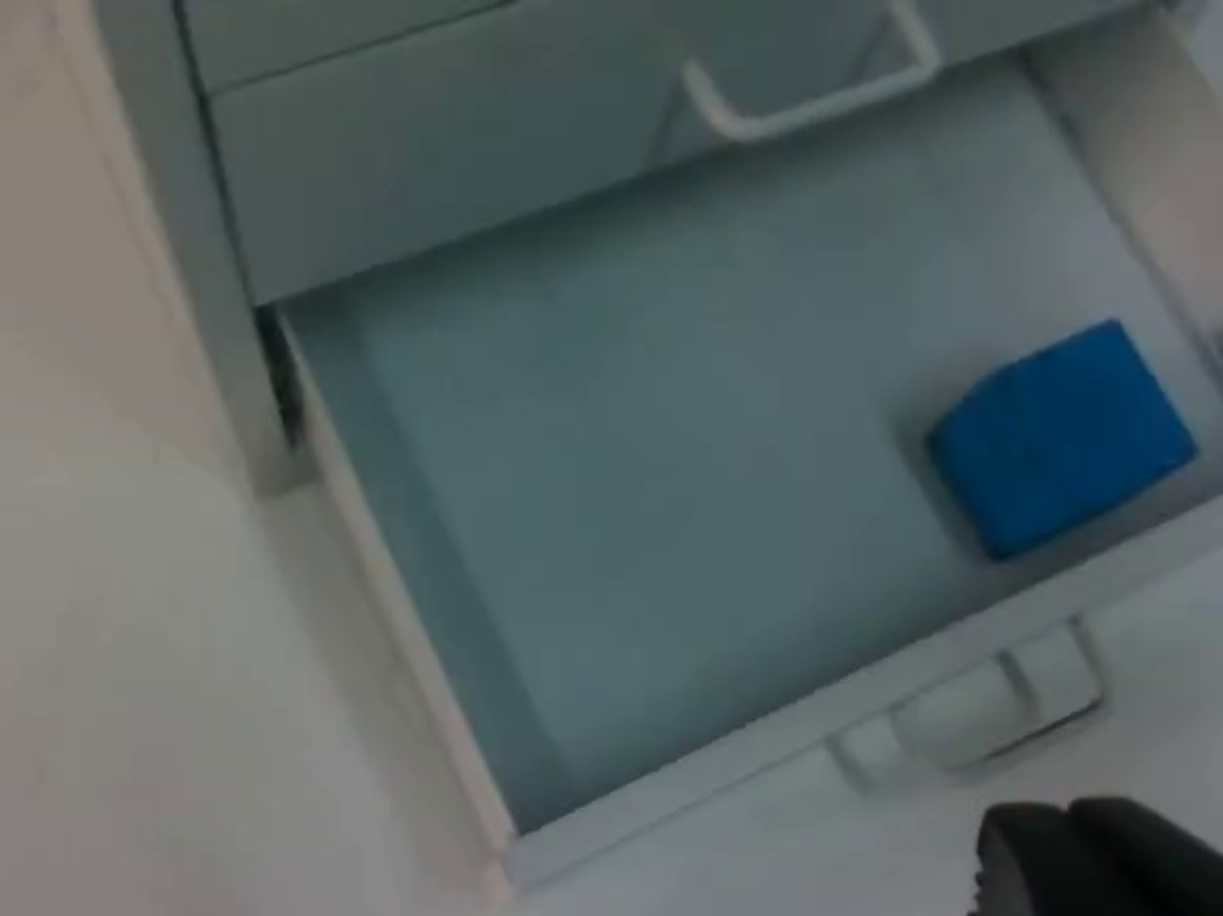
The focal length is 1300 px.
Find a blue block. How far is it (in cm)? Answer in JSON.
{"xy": [1068, 431], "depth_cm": 40.1}
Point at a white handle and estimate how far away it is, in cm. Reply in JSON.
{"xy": [742, 128], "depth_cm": 34.6}
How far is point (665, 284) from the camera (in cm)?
48.1
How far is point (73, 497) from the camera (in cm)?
44.0
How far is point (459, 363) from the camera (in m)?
0.456
